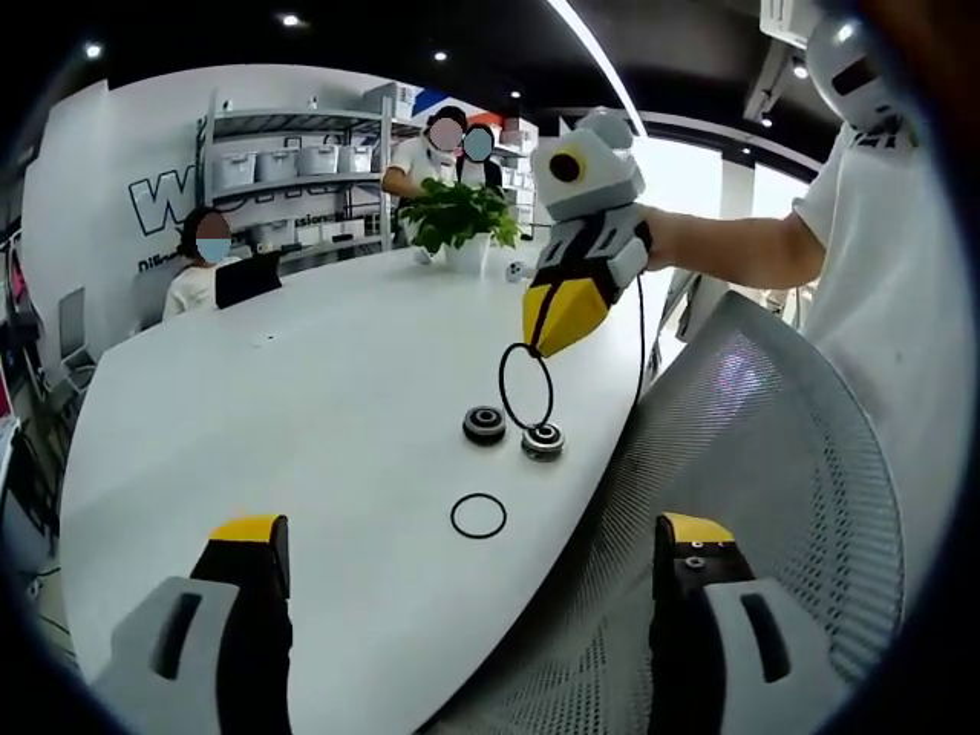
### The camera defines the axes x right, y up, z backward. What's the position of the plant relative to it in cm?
-8.5, 46.5, -86.9

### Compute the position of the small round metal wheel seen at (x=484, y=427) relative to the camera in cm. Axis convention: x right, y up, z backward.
0.2, -5.4, -31.3

